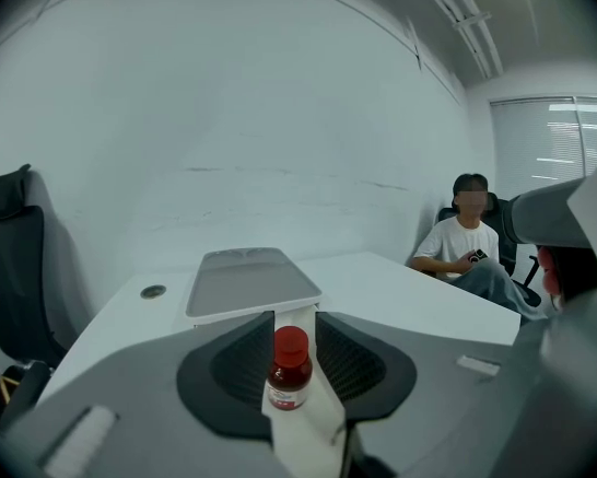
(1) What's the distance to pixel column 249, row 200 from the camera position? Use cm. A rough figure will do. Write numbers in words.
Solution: fifty centimetres
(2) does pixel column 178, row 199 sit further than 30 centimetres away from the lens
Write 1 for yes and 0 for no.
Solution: 1
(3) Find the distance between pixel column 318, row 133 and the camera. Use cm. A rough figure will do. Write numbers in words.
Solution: fifty-four centimetres
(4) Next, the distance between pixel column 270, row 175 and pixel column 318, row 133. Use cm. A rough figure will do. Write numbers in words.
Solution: twenty-four centimetres
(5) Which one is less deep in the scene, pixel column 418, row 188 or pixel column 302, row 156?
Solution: pixel column 302, row 156
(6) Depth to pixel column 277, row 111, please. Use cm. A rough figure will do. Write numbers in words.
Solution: forty-six centimetres
